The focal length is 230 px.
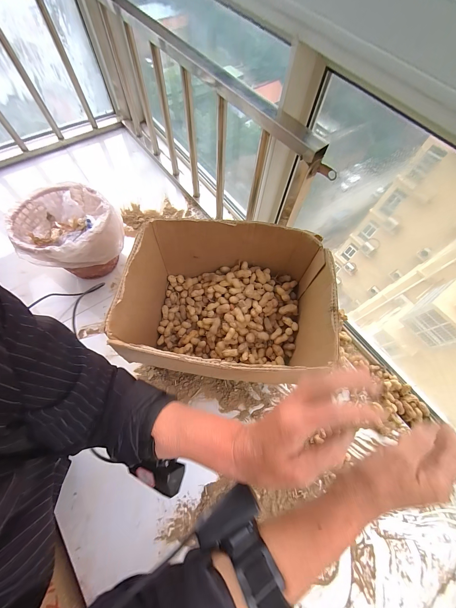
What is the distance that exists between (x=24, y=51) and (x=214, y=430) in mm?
1131

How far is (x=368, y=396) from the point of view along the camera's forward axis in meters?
0.545

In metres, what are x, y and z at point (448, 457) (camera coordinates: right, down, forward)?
(0.226, 0.158, 0.236)

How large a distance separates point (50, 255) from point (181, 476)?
0.482 m

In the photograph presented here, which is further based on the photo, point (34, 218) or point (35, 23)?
point (35, 23)

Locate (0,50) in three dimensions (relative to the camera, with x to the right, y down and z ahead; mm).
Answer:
(-611, -682, 620)

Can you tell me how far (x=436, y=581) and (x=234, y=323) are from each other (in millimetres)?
594

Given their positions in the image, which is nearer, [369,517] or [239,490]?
[369,517]

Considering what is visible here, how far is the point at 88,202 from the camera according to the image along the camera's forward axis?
551 millimetres

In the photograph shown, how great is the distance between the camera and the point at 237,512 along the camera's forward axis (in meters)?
0.245

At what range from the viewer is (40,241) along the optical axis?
503mm

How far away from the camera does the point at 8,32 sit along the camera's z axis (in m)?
0.644

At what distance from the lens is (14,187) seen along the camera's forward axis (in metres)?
0.812

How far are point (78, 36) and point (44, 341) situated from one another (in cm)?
100.3

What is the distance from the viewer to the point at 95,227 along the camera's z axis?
1.651ft

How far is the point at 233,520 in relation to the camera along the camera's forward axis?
0.241 metres

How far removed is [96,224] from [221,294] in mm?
317

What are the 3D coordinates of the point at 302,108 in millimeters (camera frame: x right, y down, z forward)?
(127, -334, 393)

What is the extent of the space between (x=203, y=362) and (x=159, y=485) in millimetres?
149

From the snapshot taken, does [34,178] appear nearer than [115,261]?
No

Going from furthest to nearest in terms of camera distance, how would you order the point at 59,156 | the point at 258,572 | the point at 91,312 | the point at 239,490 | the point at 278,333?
the point at 59,156
the point at 91,312
the point at 278,333
the point at 239,490
the point at 258,572

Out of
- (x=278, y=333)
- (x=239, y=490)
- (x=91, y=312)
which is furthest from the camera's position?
(x=91, y=312)

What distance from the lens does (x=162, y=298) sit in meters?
0.545
